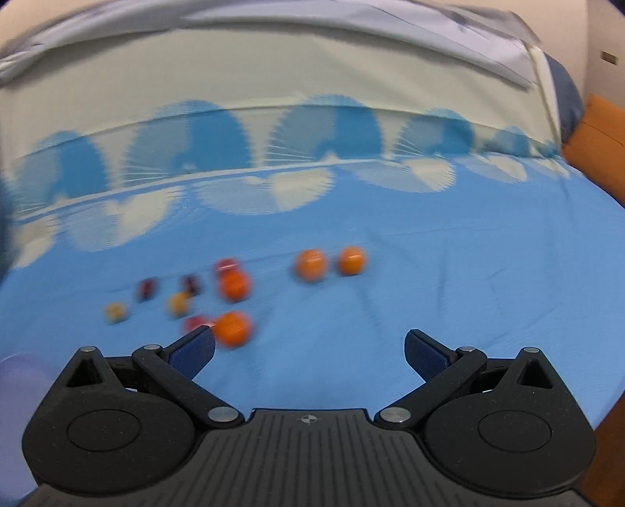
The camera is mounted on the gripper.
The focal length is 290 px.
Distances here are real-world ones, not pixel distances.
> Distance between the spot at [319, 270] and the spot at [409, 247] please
16.9cm
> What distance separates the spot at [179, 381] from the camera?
6.9cm
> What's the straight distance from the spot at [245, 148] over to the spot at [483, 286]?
50.8cm
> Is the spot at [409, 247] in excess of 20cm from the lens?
Yes
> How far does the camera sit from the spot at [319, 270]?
40.2cm
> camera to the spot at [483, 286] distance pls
38.6cm
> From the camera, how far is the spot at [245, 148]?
55.8cm
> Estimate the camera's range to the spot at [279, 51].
47.9cm
